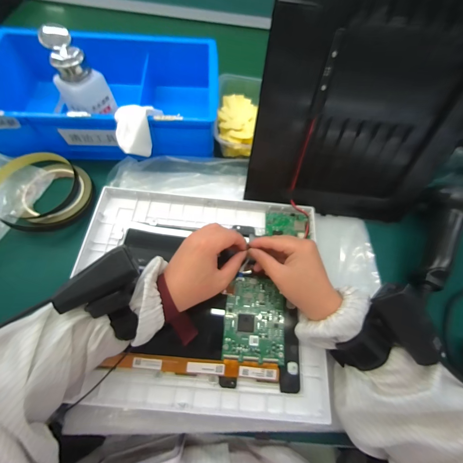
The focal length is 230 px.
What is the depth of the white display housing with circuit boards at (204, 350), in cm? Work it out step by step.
Endpoints: (73, 408), (330, 408)
Actual size ≈ 32.7 cm
Size in the image = 330 - 73 = 257 px
Distance = focal length × actual size / size in the image = 230 × 32.7 / 257 = 29.3 cm
